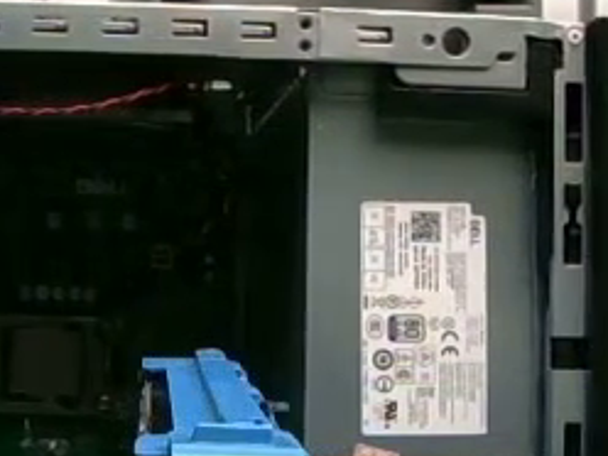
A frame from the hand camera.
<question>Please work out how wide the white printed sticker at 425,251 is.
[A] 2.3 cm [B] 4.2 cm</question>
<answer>[B] 4.2 cm</answer>
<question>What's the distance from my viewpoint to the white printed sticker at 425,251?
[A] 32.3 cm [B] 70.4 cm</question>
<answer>[A] 32.3 cm</answer>
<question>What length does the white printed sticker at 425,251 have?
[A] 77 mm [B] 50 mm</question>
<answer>[A] 77 mm</answer>
